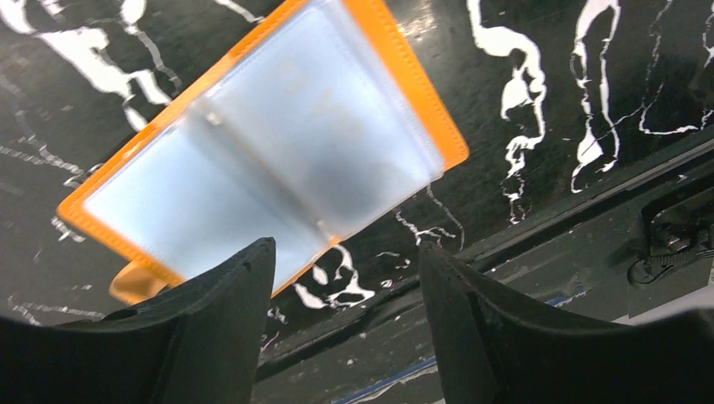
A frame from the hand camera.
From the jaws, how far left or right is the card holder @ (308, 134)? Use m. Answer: 0.015 left
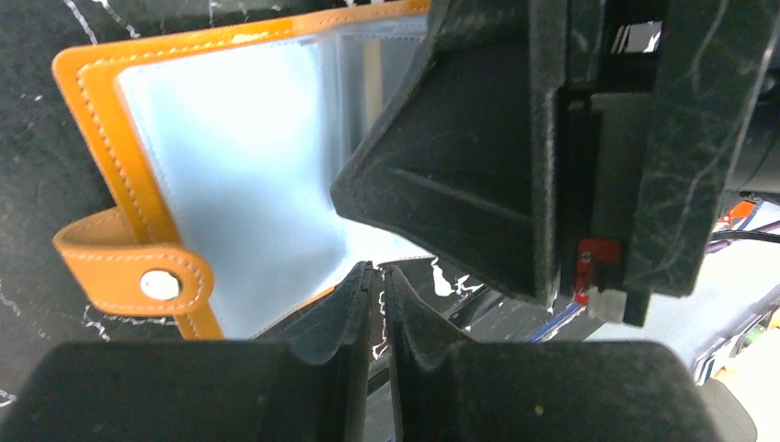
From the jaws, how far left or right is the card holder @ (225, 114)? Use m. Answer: 0.044 left
